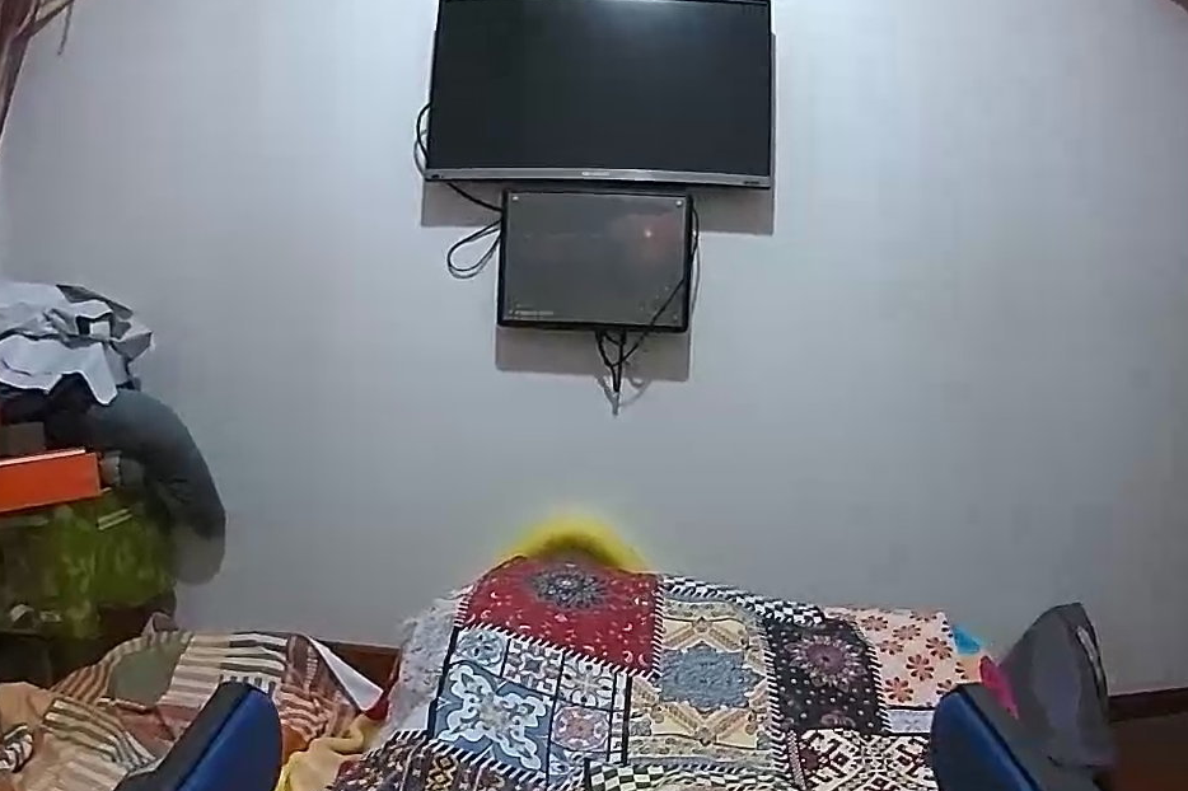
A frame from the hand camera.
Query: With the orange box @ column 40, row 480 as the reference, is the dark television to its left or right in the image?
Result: right
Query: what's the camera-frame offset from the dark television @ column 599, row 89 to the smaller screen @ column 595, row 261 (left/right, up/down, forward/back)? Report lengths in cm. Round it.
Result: 1 cm left, 37 cm down, 6 cm forward
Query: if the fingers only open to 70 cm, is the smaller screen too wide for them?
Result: no
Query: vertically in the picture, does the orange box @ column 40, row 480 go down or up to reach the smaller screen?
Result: up
